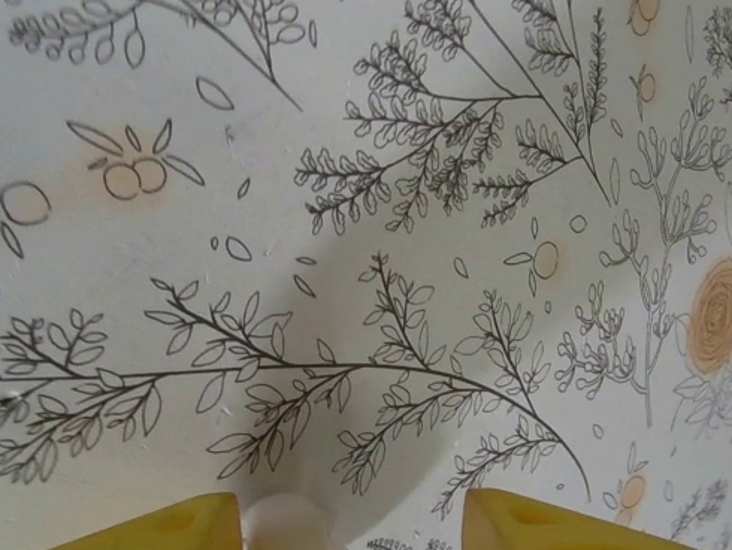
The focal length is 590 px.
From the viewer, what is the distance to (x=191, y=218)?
0.088 meters

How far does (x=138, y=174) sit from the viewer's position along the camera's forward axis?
0.271 ft

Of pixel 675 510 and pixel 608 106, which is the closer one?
pixel 608 106

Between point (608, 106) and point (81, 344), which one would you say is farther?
point (608, 106)

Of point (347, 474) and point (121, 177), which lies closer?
point (121, 177)

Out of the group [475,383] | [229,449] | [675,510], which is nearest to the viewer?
[229,449]

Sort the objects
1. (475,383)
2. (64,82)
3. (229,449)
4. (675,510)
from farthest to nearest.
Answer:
(675,510)
(475,383)
(229,449)
(64,82)

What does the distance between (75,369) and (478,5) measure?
0.319 feet

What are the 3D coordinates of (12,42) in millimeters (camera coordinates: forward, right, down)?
(71, -44, -29)

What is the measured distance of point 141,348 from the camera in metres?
0.086

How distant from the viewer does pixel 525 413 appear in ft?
0.471

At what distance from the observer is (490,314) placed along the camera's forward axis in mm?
131

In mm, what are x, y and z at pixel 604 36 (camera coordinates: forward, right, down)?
(139, 55, -55)

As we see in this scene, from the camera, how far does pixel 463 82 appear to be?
4.56 inches

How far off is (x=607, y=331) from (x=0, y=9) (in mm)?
149

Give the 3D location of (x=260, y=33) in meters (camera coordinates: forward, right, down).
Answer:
(0.090, -0.016, -0.037)

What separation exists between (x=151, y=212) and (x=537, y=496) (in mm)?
122

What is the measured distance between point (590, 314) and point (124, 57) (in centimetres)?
12.4

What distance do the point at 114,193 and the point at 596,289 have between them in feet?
0.396

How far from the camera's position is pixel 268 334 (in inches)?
3.88

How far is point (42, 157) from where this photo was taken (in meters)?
0.075

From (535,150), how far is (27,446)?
11.2 centimetres

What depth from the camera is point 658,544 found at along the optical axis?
0.234 ft
